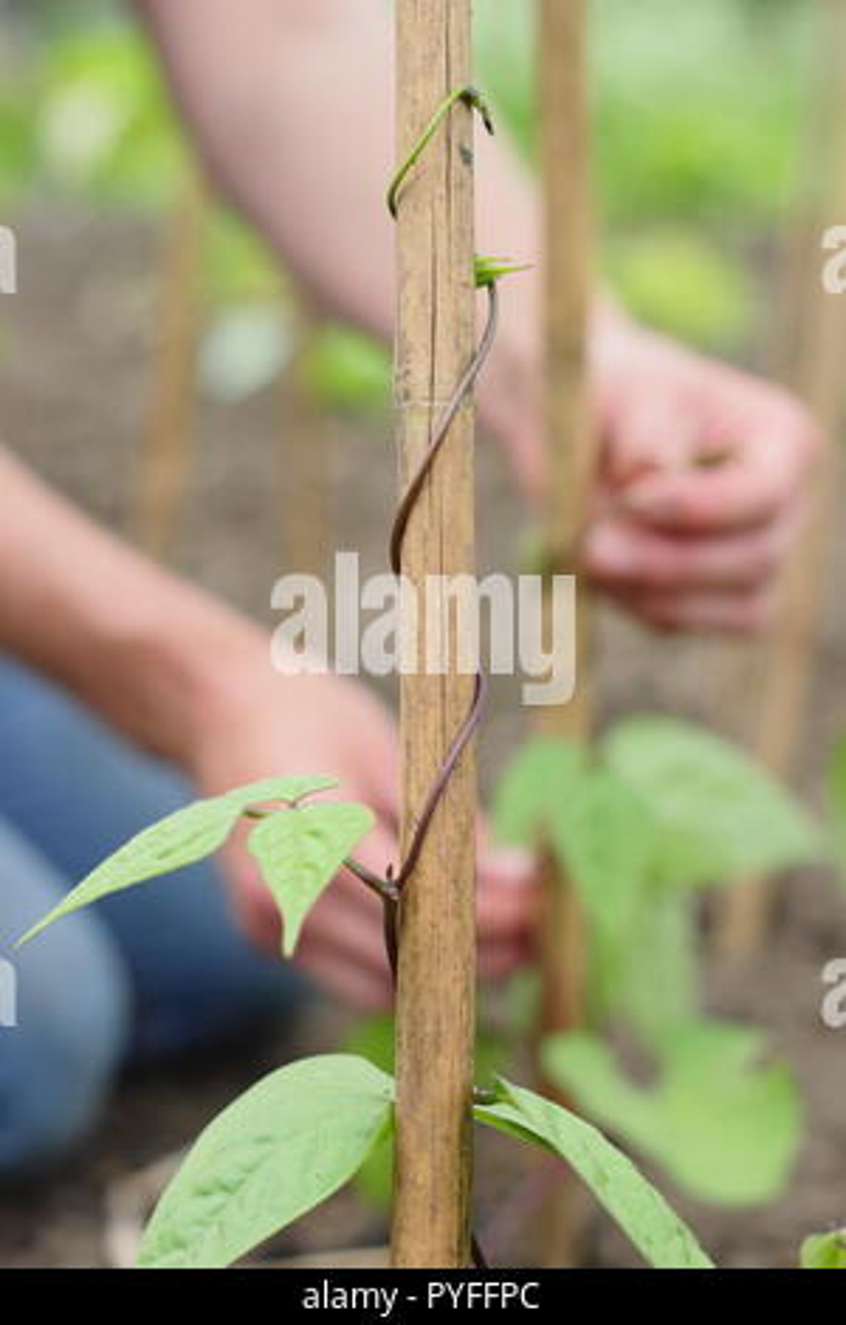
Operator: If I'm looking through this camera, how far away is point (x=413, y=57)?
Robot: The depth is 683 millimetres.
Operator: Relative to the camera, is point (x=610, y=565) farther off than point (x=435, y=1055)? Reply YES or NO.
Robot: YES
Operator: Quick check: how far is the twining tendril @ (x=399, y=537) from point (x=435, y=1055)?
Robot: I'd say 116 millimetres.
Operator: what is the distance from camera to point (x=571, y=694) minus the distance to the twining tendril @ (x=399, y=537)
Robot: Close to 331 millimetres.
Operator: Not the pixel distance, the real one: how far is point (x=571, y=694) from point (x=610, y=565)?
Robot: Somewhere around 44 millimetres.
